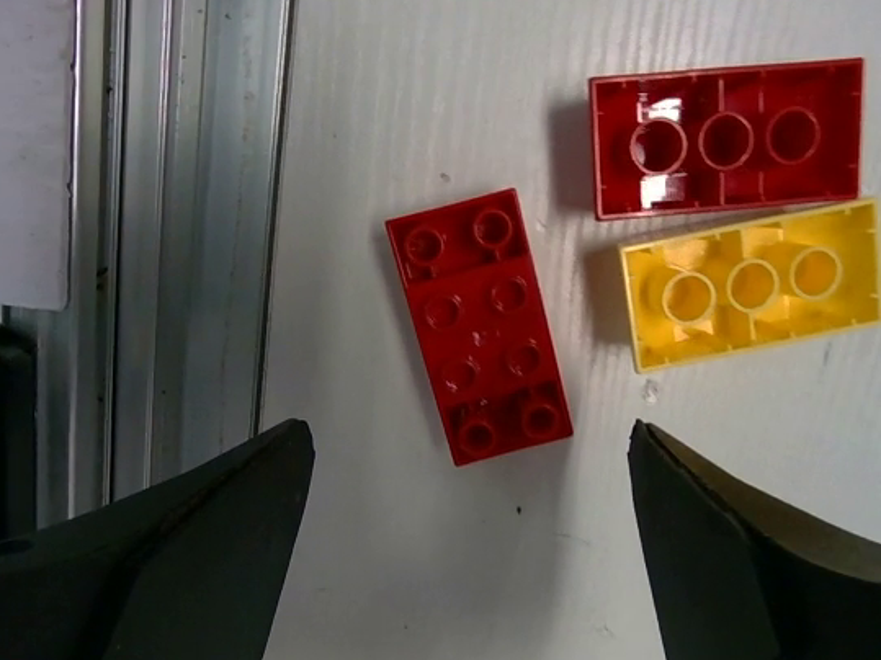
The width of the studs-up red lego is 1.3 in.
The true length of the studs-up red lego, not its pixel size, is 2.5 in.
